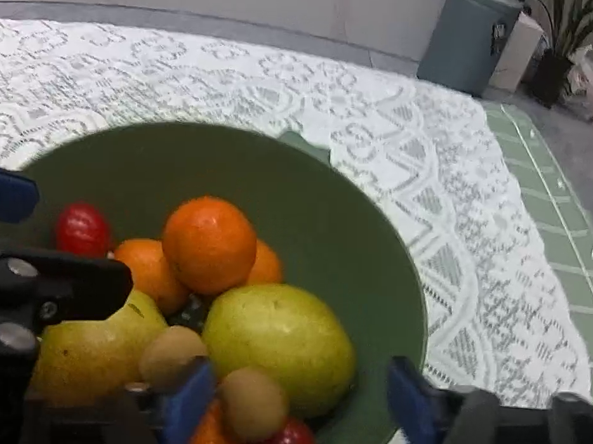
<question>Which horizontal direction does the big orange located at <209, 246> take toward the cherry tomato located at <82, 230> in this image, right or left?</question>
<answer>left</answer>
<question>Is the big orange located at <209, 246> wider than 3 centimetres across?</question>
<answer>yep</answer>
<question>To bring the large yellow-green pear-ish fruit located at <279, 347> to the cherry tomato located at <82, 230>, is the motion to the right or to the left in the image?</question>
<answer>left</answer>
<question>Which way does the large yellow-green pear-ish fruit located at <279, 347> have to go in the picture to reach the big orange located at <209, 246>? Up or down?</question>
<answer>up</answer>
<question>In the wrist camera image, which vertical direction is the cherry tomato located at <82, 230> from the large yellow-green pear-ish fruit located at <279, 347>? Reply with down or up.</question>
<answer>up</answer>
